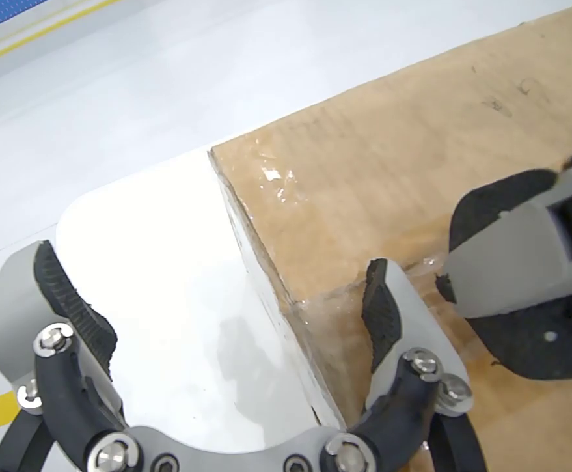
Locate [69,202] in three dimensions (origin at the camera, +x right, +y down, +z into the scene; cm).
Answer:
(-90.0, -14.5, 117.7)

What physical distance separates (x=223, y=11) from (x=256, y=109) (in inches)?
35.08

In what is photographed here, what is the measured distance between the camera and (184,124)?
135.3 centimetres

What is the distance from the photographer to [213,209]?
1.093 ft

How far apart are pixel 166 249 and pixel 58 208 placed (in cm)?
119.4

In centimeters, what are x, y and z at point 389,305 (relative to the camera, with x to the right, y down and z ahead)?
(3.2, 2.1, 10.1)

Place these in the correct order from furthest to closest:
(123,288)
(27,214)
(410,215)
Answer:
(27,214), (123,288), (410,215)

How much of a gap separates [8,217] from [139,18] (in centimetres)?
148.5

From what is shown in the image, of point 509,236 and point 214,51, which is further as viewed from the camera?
point 214,51

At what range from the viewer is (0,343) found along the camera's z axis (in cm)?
6.8

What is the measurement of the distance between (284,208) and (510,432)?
12.1 cm

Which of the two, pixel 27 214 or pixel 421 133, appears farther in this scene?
pixel 27 214

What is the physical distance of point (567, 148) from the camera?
6.42 inches

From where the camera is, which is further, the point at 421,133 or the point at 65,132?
the point at 65,132

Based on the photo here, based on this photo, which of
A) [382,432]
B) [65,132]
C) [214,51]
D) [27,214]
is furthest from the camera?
[214,51]

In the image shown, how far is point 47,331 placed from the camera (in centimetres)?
7.1

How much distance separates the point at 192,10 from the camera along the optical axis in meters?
1.828

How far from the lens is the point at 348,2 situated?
171.9 cm

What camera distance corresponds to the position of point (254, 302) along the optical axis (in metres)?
0.284

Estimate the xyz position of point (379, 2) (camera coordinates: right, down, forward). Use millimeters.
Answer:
(475, -1192, 1695)

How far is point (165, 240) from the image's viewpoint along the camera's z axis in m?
0.317

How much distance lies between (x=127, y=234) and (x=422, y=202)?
28.9cm
